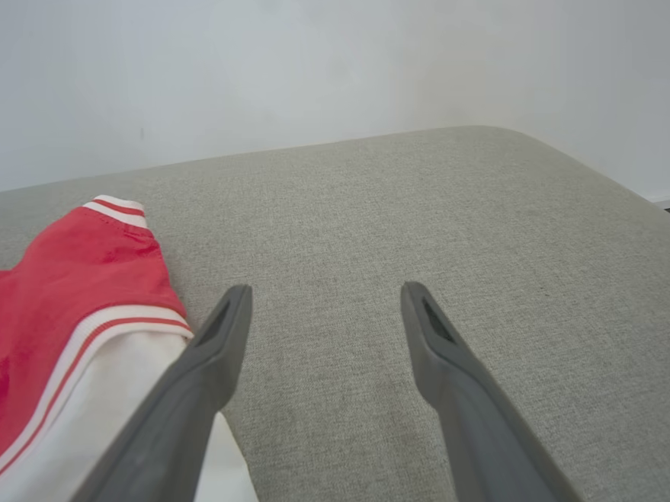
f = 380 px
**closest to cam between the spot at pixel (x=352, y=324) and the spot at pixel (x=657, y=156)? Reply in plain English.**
It looks like the spot at pixel (x=352, y=324) is nearer.

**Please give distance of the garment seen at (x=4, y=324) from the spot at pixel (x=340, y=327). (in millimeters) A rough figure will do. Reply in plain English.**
approx 150 millimetres

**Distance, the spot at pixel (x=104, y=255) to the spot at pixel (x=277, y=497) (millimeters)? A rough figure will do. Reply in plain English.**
Close to 144 millimetres.

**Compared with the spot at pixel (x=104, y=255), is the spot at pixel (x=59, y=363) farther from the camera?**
nope

